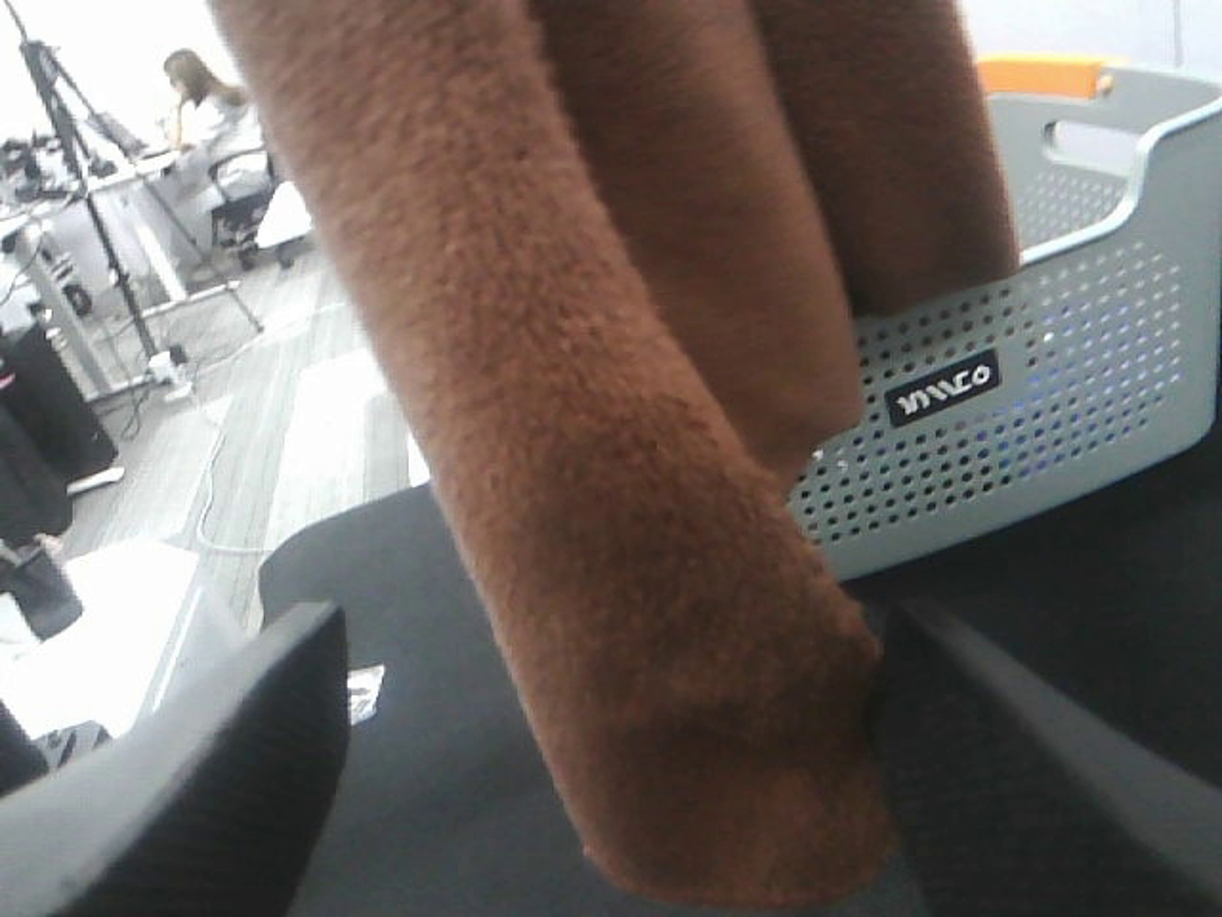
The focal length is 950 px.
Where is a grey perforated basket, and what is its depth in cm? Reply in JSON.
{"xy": [1037, 386], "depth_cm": 51.5}
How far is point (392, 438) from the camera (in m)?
2.93
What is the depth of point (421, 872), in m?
0.46
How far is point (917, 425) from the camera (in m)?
0.51
